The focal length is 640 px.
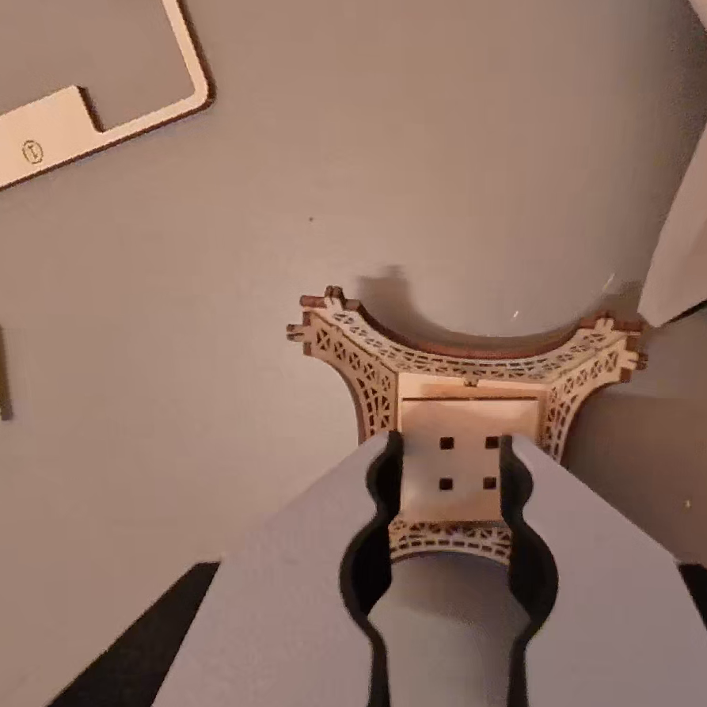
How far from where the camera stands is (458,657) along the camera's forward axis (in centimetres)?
16.8

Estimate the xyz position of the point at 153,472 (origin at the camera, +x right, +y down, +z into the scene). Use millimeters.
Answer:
(-53, 36, 183)

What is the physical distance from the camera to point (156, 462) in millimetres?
182

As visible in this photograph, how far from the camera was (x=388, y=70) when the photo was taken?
15.7 cm

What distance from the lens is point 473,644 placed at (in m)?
0.166

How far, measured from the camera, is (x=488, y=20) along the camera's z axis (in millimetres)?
151

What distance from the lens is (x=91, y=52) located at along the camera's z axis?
0.565 feet

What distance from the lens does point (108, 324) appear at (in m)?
0.180

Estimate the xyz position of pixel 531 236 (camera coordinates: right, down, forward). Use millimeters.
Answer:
(42, -24, 153)

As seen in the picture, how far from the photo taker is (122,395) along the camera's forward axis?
182 millimetres

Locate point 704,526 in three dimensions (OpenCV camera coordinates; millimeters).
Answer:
(91, 45, 148)

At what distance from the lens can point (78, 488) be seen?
188mm
